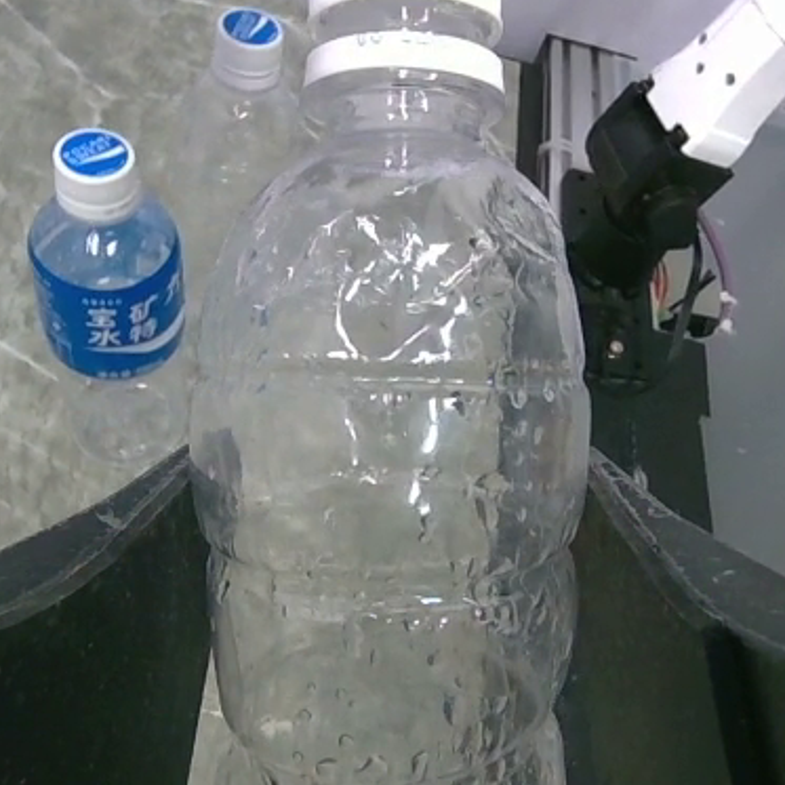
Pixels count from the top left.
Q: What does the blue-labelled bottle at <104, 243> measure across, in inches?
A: About 2.4 in.
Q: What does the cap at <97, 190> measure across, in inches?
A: About 1.2 in.
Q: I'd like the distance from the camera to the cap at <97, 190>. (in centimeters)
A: Its depth is about 31.1 cm.
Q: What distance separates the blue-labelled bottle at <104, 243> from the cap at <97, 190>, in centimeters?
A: Looks like 2.5 cm.
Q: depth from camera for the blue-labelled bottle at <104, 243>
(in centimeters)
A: Looks like 32.8 cm.
